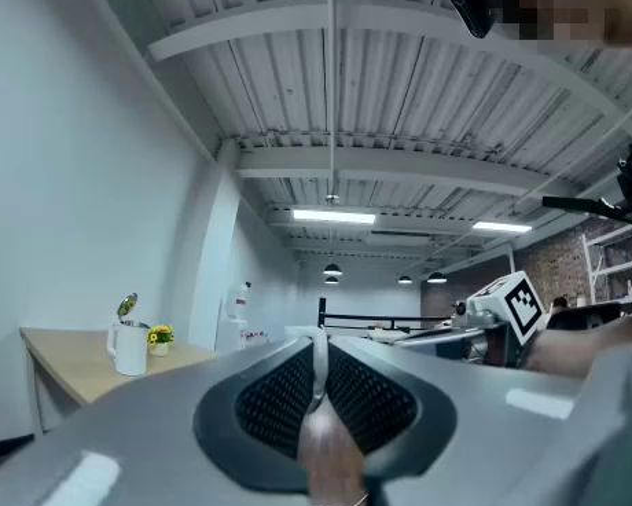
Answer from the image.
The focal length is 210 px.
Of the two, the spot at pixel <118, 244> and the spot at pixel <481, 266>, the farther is the spot at pixel <481, 266>.
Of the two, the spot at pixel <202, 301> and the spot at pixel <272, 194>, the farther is the spot at pixel <272, 194>.
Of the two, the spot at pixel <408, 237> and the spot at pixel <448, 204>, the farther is the spot at pixel <408, 237>.
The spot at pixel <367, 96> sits one hundred fifty-eight centimetres from the camera.
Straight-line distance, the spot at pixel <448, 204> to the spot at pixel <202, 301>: three hundred ninety centimetres.
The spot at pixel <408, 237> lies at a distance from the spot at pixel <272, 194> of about two hundred seventy-six centimetres.
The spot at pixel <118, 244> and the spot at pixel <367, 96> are two hundred forty-two centimetres apart.
